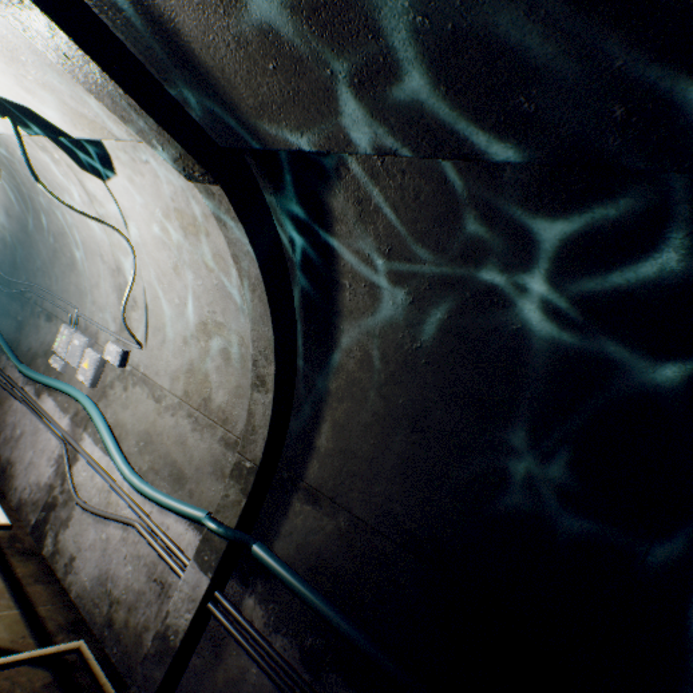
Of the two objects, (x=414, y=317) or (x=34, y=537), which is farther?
(x=34, y=537)

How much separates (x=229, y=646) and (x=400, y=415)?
2264 mm

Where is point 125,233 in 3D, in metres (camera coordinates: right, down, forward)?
(-2.19, -1.11, 4.11)

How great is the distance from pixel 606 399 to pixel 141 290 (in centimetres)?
420

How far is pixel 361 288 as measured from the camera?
8.13ft

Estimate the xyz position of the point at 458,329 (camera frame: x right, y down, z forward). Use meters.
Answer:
(0.56, -0.08, 2.21)

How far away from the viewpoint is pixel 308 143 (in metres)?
1.74

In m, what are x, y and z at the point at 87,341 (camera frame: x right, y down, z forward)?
(-3.19, -0.05, 5.08)

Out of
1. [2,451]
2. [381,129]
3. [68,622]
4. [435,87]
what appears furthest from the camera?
[2,451]

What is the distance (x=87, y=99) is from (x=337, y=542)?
3.14 meters

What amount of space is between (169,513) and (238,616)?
1.22 metres

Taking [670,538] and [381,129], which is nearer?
[381,129]

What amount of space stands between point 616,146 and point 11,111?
3989mm

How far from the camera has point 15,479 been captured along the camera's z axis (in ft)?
16.9

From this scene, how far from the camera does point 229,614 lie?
3.23 meters

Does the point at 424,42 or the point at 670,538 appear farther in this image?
the point at 670,538

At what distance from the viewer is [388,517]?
111 inches

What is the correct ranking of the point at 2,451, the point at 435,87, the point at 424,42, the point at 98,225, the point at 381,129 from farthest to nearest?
the point at 2,451 > the point at 98,225 > the point at 381,129 > the point at 435,87 > the point at 424,42

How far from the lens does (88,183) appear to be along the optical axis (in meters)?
3.95

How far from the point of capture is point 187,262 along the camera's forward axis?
11.9 feet

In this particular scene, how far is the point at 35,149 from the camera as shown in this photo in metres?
4.12

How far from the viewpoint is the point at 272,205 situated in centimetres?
249

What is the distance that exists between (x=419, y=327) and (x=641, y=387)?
3.31 ft
